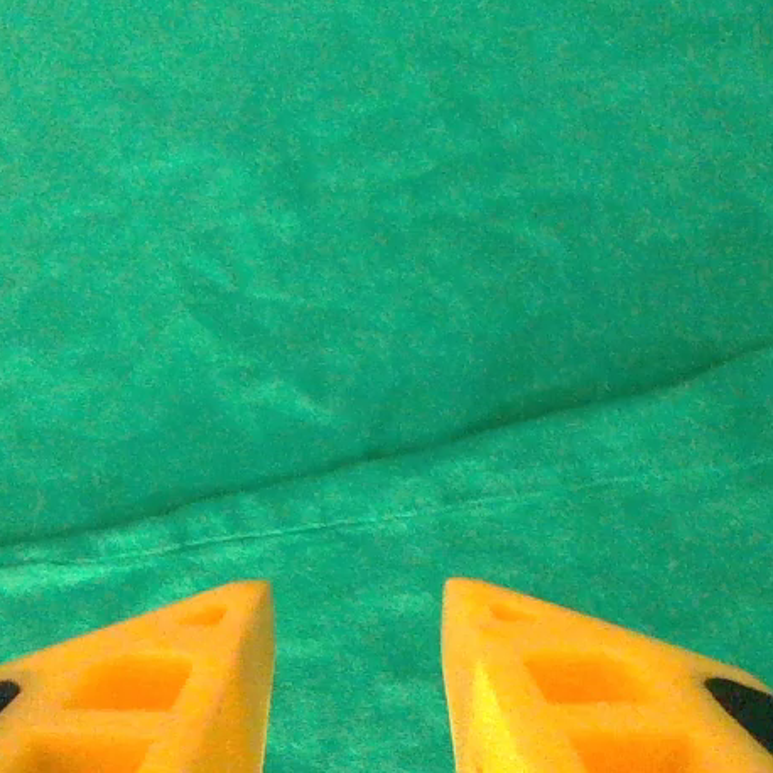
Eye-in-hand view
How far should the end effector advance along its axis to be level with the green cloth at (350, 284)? Approximately 93 mm
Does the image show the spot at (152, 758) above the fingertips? No
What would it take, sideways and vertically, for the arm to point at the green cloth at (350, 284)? 2 mm to the left, 16 mm up
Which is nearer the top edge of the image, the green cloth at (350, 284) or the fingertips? The green cloth at (350, 284)
